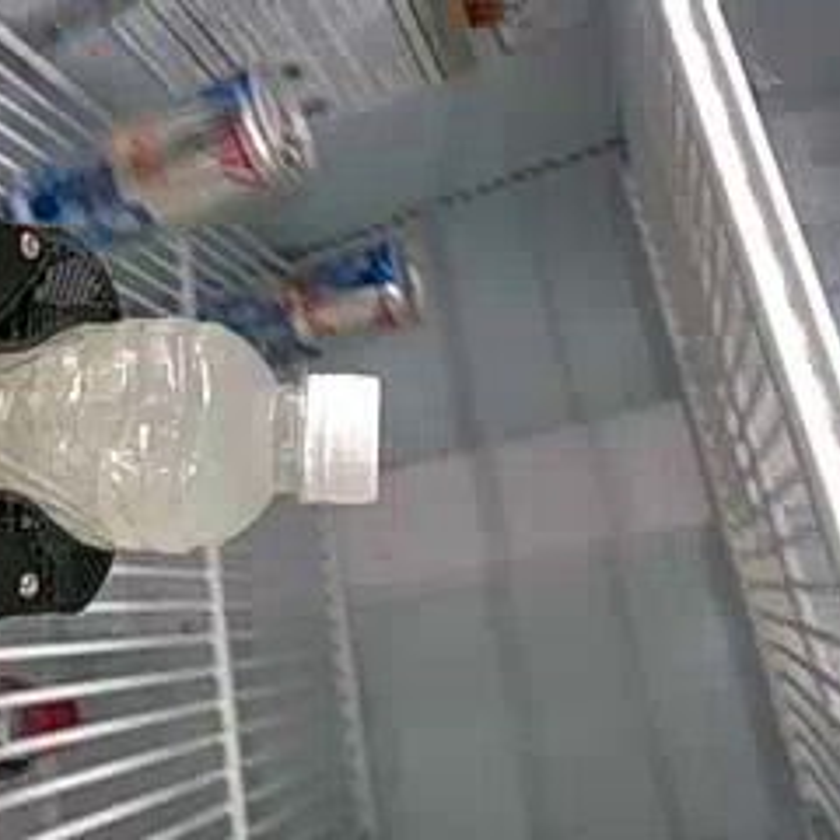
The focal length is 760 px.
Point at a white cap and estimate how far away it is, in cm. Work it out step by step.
Location: (341, 397)
Edge pixels: (339, 503), (344, 377)
Size in pixels = √((344 − 339)² + (503 − 377)²) = 126 px
Physical size ≈ 2.7 cm
Distance = focal length × physical size / size in pixels = 760 × 2.7 / 126 = 16.3 cm
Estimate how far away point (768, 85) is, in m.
0.500
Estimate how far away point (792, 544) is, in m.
0.315
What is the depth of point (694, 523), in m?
0.486
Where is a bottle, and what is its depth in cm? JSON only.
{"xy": [134, 425], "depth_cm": 14.7}
